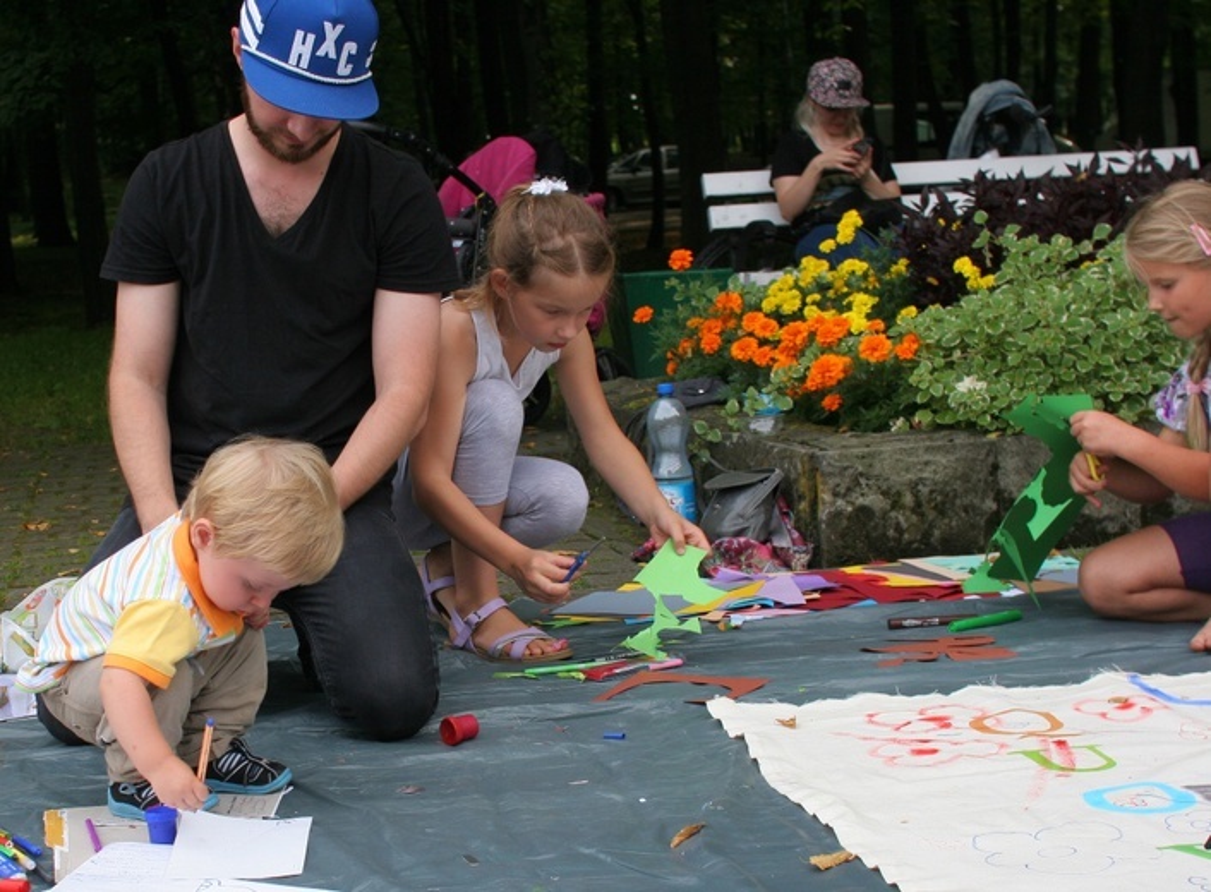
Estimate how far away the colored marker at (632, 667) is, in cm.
374.2
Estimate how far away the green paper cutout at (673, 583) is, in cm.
378.9
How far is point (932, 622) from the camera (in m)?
4.08
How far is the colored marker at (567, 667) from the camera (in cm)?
381.1
